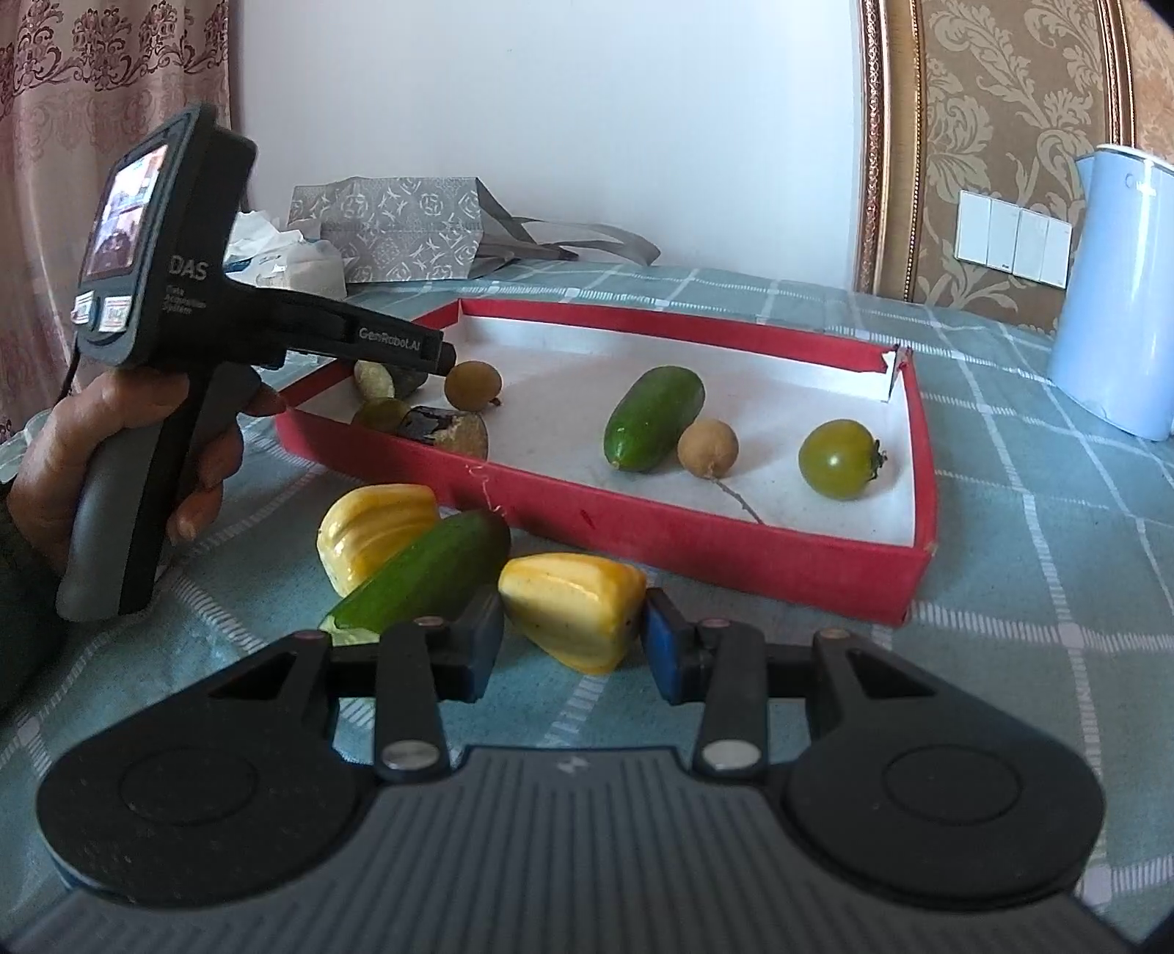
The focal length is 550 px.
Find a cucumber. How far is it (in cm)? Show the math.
Location: (646, 425)
Endpoints: (623, 398), (679, 437)
Size in pixels = √((679 − 623)² + (437 − 398)²) = 68 px
Physical size ≈ 3.2 cm
Distance from the camera = focal length × physical size ÷ size in pixels = 550 × 3.2 ÷ 68 = 25.9 cm
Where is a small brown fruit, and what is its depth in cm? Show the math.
Location: (706, 448)
Endpoints: (691, 473), (725, 423)
Size in pixels = √((725 − 691)² + (473 − 423)²) = 60 px
Physical size ≈ 2.7 cm
Distance from the camera = focal length × physical size ÷ size in pixels = 550 × 2.7 ÷ 60 = 24.8 cm
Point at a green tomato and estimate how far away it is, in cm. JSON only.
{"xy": [841, 455], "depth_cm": 20.6}
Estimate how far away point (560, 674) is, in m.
0.16
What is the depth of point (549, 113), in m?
0.72
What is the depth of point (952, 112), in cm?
43.1
